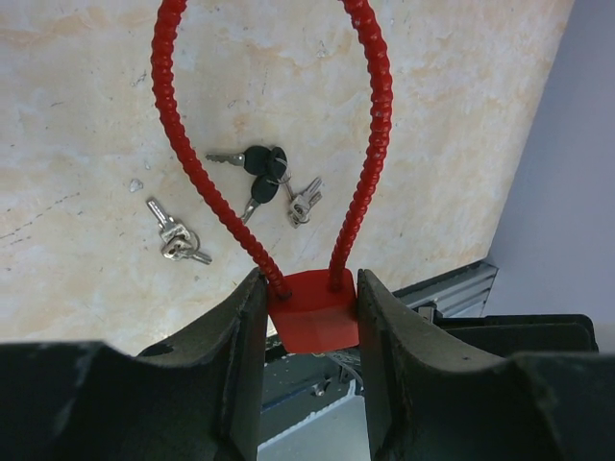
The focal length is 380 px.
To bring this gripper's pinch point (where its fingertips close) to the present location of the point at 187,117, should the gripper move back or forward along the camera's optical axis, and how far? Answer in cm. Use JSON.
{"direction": "forward", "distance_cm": 9.6}

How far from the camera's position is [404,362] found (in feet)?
0.217

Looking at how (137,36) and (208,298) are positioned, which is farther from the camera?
(208,298)

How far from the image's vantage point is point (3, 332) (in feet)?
0.734

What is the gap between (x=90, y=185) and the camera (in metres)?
0.224

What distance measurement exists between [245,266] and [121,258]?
0.336 feet

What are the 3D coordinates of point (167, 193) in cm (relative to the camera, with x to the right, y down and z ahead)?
(-9.9, -2.6, 25.6)

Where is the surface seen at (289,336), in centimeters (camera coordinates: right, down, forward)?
(-0.9, 4.1, 14.6)

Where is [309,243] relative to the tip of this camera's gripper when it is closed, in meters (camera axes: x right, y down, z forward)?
(-0.004, -0.007, 0.216)

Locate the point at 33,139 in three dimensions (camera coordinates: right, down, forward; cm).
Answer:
(-14.9, -4.9, 19.8)

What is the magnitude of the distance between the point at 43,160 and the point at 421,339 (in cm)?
22.0

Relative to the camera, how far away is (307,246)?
0.365m

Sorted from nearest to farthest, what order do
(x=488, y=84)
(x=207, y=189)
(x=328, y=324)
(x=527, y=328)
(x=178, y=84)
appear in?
(x=207, y=189)
(x=328, y=324)
(x=527, y=328)
(x=178, y=84)
(x=488, y=84)

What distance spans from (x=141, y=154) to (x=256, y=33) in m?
0.112

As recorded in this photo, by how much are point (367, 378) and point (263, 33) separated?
237 mm

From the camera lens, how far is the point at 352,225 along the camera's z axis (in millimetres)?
125

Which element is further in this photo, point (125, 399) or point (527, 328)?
point (527, 328)

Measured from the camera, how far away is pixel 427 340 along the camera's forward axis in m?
0.079

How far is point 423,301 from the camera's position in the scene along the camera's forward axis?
56.2 cm

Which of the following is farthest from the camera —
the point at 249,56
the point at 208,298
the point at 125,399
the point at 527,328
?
the point at 208,298

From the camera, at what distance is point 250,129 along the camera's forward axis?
0.912 ft

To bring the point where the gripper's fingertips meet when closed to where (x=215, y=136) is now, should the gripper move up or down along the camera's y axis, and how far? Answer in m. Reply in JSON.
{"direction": "up", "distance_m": 0.085}

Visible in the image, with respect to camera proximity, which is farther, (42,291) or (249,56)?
(249,56)

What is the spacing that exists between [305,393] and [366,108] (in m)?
0.329

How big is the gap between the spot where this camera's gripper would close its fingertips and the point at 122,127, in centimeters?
15.9

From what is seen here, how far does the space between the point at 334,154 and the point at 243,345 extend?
274mm

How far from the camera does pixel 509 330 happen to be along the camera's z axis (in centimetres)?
18.1
